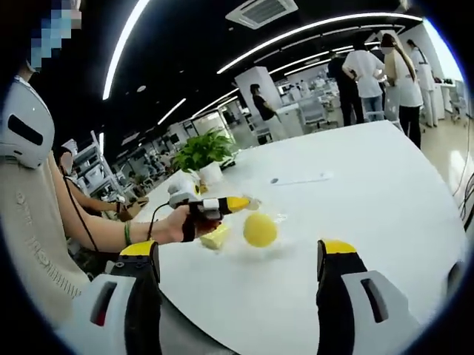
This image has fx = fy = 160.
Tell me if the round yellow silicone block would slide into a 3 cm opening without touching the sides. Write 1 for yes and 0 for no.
0

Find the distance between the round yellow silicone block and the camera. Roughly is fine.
31 cm

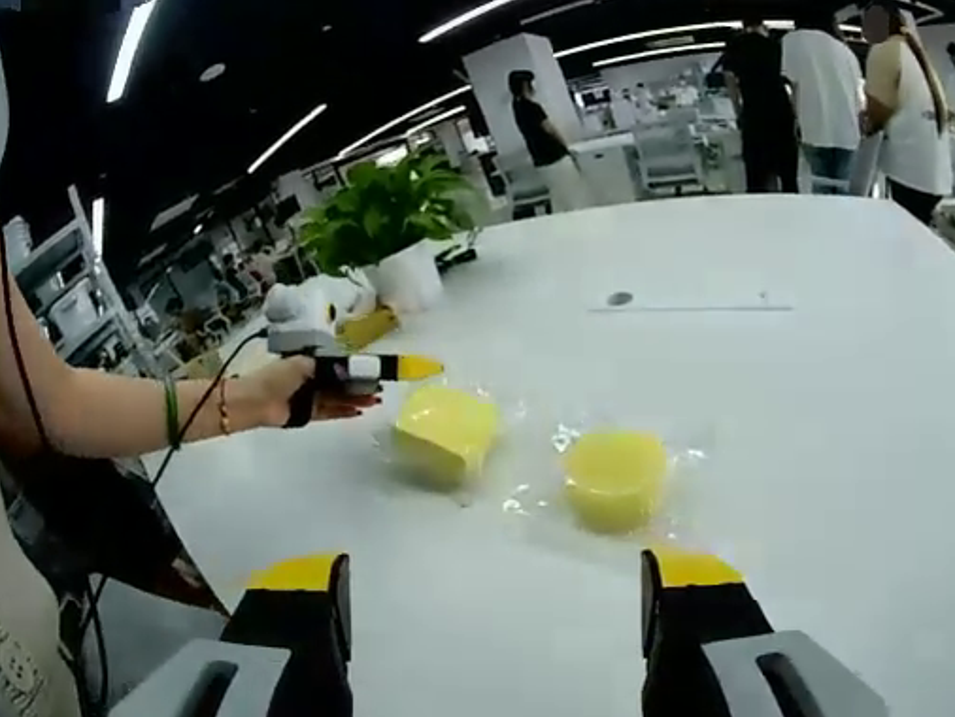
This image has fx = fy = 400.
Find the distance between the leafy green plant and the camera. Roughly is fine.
69 cm

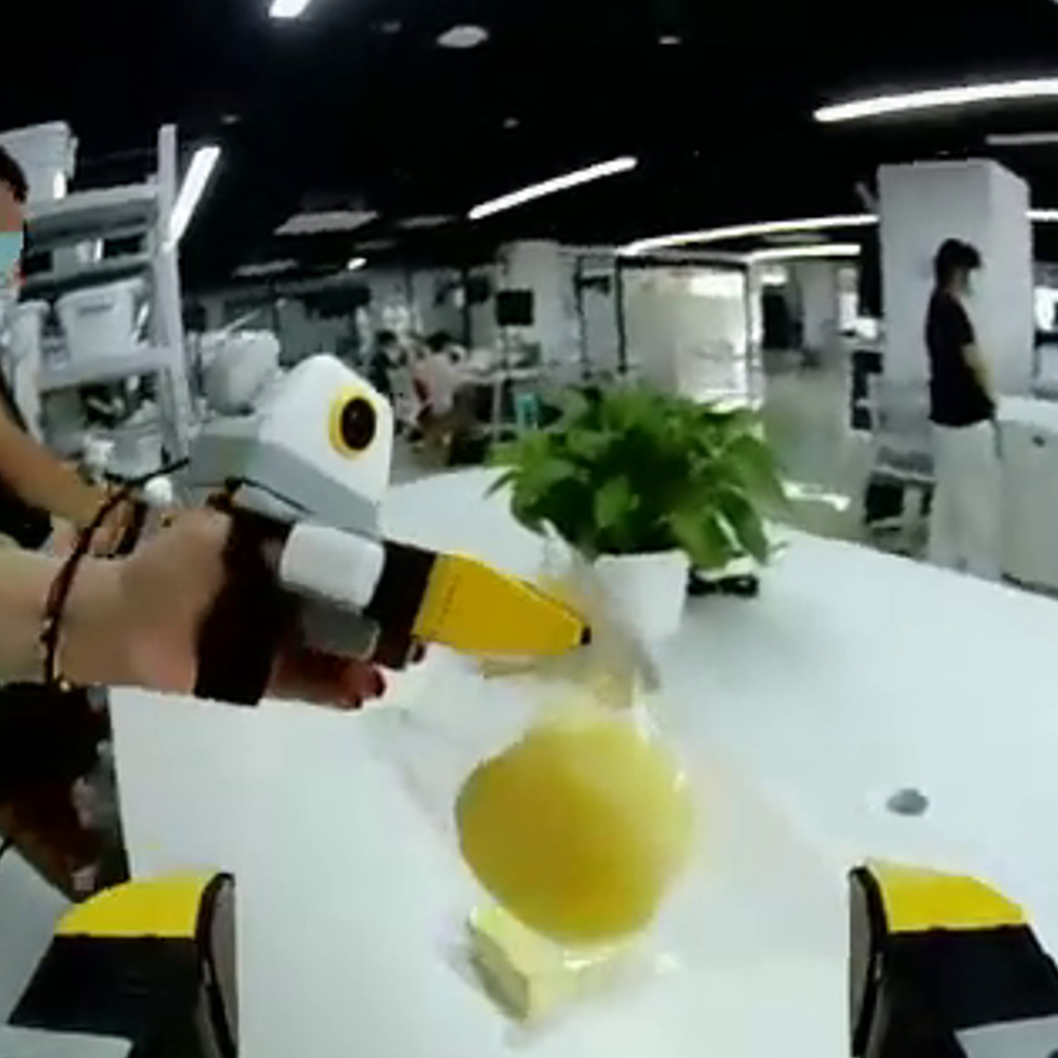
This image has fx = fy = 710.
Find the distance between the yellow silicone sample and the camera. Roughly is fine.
20 cm

